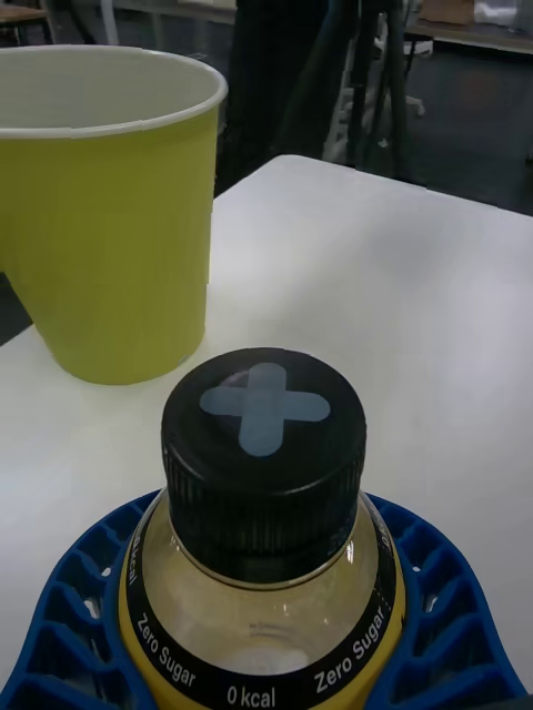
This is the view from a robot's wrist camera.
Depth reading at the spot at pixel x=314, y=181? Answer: roughly 747 millimetres
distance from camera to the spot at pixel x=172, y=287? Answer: roughly 349 millimetres
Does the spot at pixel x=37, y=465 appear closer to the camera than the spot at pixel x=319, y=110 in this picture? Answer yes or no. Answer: yes
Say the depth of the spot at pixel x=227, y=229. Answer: roughly 614 millimetres
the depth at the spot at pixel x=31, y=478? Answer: roughly 331 millimetres
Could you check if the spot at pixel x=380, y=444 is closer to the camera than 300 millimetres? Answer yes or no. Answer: no
